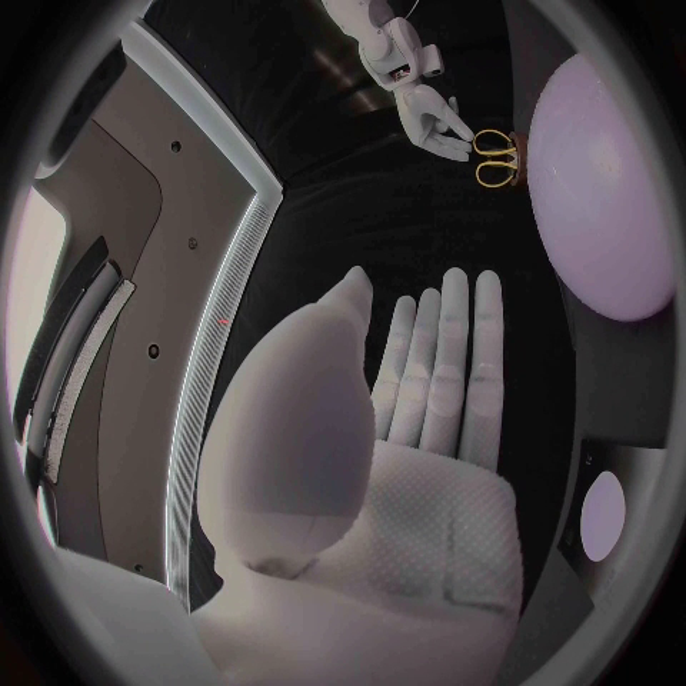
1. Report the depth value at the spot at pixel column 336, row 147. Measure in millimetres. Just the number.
1117
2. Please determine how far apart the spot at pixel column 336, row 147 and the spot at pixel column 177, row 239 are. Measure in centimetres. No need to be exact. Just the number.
115
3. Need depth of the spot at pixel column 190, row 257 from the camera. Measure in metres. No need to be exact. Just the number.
0.95
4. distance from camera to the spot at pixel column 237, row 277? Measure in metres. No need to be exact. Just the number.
1.22
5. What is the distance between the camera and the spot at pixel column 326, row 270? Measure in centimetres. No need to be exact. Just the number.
95
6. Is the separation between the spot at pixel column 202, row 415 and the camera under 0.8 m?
nope
